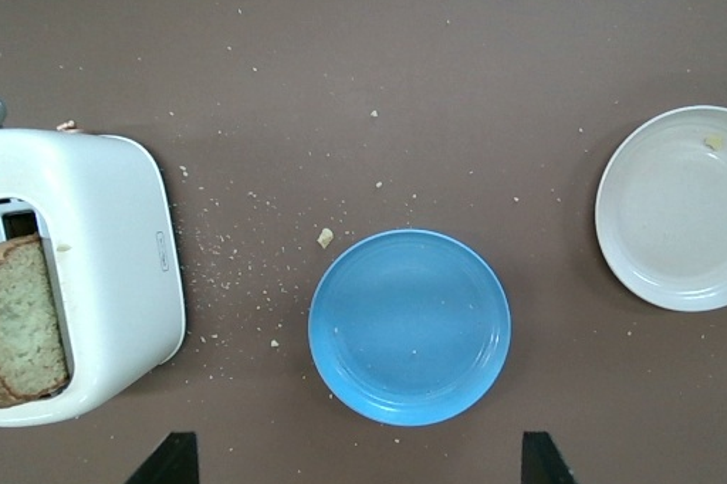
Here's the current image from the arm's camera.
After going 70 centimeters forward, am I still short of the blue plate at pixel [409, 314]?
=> No.
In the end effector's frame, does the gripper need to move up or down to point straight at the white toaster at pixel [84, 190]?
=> Move the gripper up.
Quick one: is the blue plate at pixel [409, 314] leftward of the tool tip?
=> No.
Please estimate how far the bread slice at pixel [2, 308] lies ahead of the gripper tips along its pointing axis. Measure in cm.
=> 18.8 centimeters ahead.
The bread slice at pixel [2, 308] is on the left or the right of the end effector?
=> I'm going with left.
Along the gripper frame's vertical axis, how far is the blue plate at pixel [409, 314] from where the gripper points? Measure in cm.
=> Move 5.1 centimeters down.
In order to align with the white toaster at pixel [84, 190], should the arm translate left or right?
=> From what I can see, left.
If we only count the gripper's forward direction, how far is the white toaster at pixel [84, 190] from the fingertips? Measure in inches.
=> Approximately 9.8 inches.
